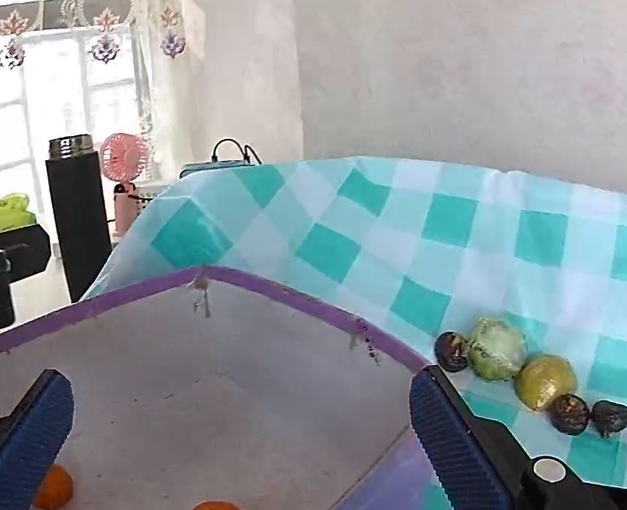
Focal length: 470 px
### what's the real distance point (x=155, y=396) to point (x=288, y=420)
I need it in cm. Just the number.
12.4

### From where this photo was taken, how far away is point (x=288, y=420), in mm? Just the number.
370

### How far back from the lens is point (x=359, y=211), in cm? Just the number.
53.8

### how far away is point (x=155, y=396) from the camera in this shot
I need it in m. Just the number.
0.393

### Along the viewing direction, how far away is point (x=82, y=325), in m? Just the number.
0.335

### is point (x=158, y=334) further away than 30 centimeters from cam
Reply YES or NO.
YES

